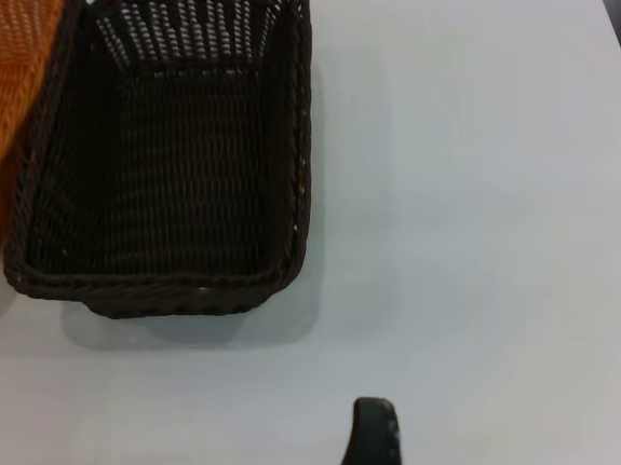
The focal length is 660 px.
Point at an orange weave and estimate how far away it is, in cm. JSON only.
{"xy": [9, 32], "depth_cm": 65.2}
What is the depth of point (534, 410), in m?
0.464
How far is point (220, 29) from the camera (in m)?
0.608
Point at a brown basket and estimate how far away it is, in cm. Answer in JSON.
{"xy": [162, 200], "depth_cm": 56.4}
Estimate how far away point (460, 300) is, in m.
0.506
